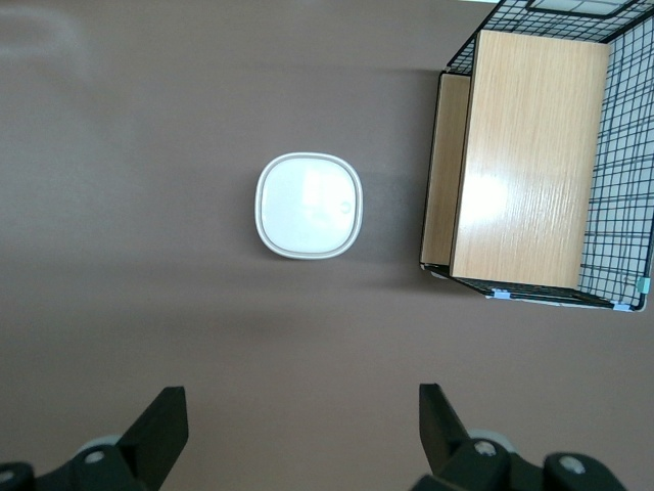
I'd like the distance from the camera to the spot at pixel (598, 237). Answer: Approximately 44.4 centimeters.
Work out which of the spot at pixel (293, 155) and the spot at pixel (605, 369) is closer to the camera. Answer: The spot at pixel (293, 155).
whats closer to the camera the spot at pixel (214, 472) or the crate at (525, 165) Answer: The crate at (525, 165).
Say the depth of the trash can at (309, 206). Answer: Approximately 48.3 centimeters.
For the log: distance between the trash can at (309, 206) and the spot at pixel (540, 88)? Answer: Approximately 30.4 centimeters.
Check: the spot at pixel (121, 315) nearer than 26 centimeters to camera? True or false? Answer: False.
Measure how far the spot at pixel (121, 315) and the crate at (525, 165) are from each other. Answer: Approximately 62.0 centimeters.
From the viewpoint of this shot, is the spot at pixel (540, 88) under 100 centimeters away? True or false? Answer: True.
